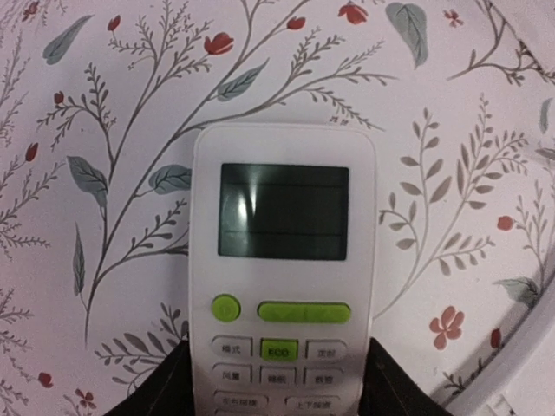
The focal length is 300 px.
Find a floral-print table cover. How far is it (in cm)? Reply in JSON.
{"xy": [113, 86], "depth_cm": 10.2}
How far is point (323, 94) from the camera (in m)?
0.10
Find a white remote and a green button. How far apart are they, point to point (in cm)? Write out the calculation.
White remote: at (282, 242), depth ~ 8.1 cm
Green button: at (226, 307), depth ~ 8.1 cm
Difference across the image ~ 2.5 cm
Depth difference = 8.1 - 8.1 = 0.0 cm
Distance = sqrt(difference across the image**2 + depth difference**2) = sqrt(2.5**2 + 0.0**2) = 2.5 cm
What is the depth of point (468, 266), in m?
0.10
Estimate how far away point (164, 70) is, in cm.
10.1
